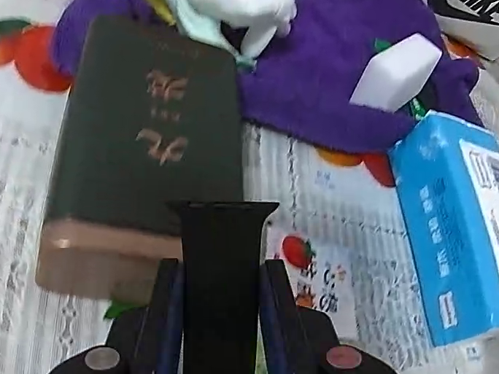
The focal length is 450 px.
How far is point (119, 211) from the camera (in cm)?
15.7
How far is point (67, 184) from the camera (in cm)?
15.5
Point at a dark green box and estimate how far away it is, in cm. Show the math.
Pixel: (147, 135)
Edge pixels: (55, 146), (243, 180)
Size in pixels = √((243 - 55)² + (180 - 146)²) = 191 px
True size ≈ 7.7 cm
Distance from the camera = focal length × true size / size in pixels = 450 × 7.7 / 191 = 18.1 cm
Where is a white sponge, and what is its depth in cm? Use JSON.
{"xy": [395, 69], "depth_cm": 30.2}
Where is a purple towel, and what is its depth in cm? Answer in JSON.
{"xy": [322, 33], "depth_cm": 37.8}
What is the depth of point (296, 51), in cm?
34.9
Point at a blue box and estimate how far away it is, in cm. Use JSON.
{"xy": [468, 230], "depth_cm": 24.8}
